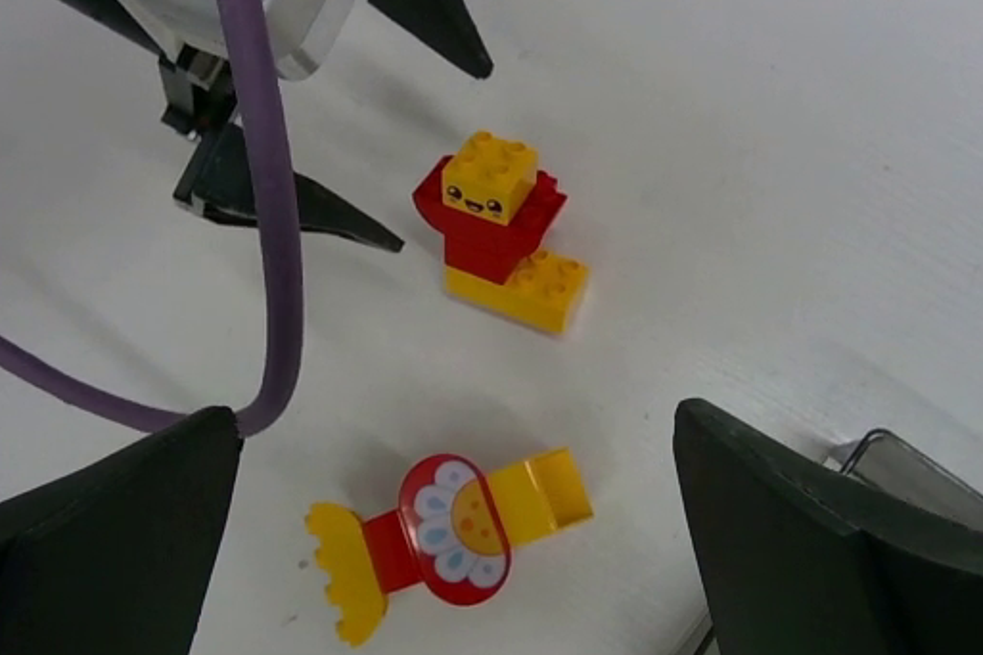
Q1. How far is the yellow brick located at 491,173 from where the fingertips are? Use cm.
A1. approx. 18.5 cm

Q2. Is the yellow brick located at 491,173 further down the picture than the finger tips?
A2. no

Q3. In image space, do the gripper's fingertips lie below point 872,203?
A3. yes

